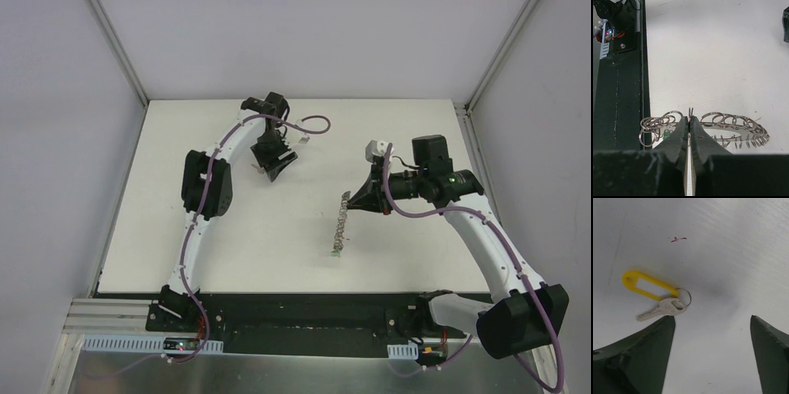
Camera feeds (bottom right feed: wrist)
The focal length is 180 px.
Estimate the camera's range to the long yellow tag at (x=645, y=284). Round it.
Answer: 6 in
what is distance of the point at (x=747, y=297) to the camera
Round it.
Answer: 7 in
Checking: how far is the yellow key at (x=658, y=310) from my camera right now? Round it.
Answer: 7 in
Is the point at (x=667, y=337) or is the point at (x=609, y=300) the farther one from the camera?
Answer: the point at (x=609, y=300)
